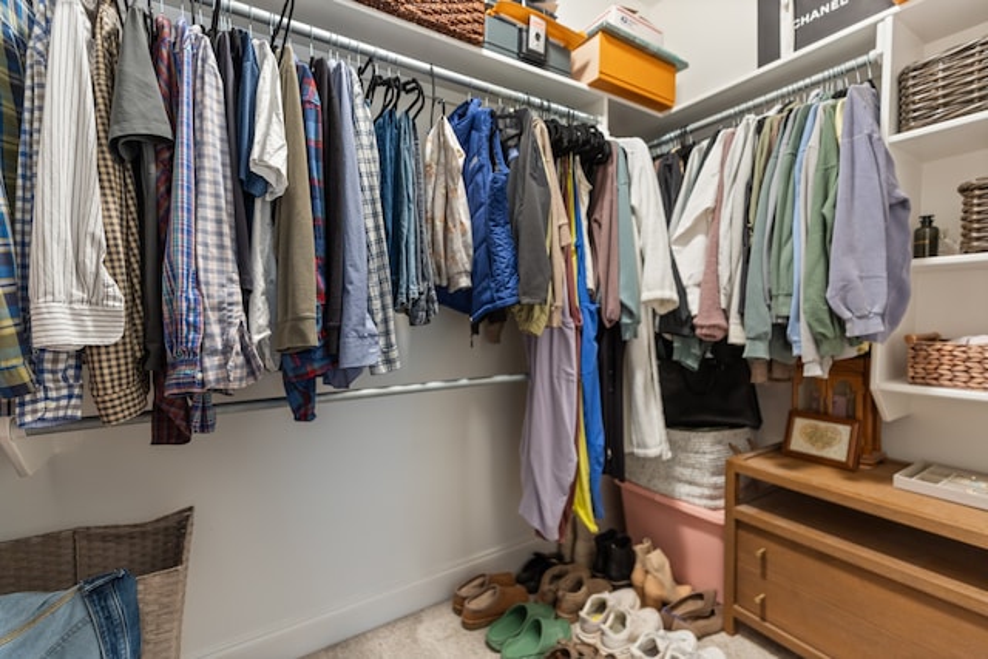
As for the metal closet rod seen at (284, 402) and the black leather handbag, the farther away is the black leather handbag.
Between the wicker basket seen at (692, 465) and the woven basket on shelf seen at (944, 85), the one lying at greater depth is the wicker basket.
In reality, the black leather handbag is 0.3 m wide.
